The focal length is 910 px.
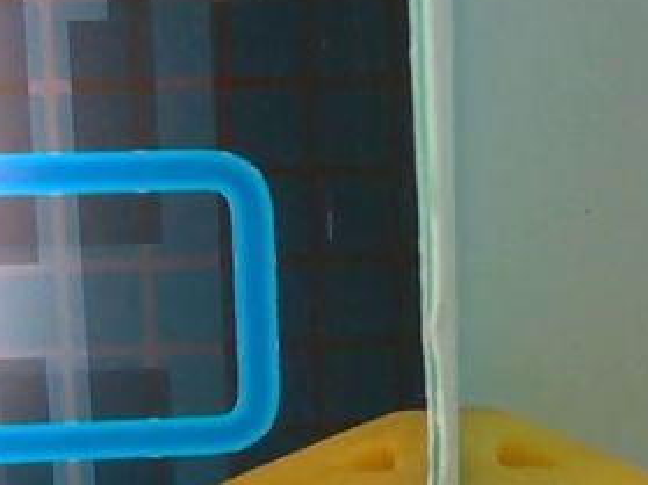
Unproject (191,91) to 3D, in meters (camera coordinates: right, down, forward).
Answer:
(-0.054, -0.063, 0.378)

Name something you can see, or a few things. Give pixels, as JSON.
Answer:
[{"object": "pale teal paper box", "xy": [623, 40]}]

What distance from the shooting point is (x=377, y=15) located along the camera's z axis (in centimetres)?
36.6

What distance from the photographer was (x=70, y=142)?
0.386 metres

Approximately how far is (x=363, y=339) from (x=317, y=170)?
76mm

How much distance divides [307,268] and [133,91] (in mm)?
103

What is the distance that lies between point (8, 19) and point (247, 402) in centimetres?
18.8

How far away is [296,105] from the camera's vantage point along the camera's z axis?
37.7 centimetres

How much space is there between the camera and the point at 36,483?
1.378 feet

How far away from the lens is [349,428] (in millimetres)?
410

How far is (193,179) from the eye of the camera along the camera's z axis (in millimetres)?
386

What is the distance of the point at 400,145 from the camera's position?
378mm

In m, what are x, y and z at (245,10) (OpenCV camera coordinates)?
(-0.032, -0.095, 0.369)

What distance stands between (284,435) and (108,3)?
0.197 metres

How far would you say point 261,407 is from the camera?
1.337 feet
